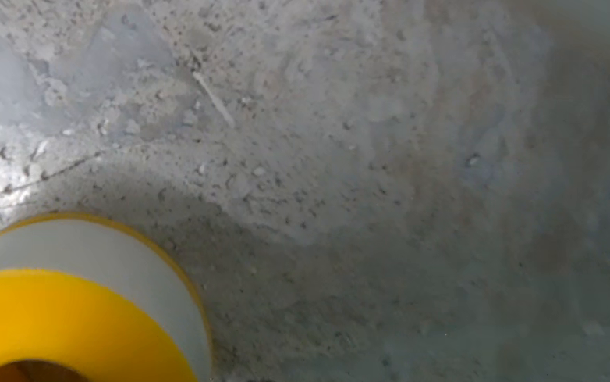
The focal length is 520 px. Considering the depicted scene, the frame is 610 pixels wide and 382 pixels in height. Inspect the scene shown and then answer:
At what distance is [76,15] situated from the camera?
0.088 metres

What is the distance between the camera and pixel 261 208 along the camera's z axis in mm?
105

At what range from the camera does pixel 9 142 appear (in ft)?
0.301

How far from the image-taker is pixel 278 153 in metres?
0.103

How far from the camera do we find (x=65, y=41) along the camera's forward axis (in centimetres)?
8.8

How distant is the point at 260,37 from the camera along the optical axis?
9.6 cm

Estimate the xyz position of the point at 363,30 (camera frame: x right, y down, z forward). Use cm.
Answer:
(1.0, -2.7, 9.9)

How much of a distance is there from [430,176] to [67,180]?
0.068 m

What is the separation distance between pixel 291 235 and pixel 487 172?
37 mm

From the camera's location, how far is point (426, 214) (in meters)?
0.111

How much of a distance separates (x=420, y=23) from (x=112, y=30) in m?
0.055

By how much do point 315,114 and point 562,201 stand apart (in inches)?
1.83

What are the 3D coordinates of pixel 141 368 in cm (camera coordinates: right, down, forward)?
(-2.6, 2.6, 8.3)

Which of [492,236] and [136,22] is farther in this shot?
[492,236]

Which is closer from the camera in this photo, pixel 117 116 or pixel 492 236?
pixel 117 116

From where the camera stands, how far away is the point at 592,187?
0.115 metres

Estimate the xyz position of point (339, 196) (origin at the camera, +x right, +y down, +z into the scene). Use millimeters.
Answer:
(5, 0, 107)

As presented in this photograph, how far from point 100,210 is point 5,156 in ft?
0.071

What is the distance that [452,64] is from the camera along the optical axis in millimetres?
104
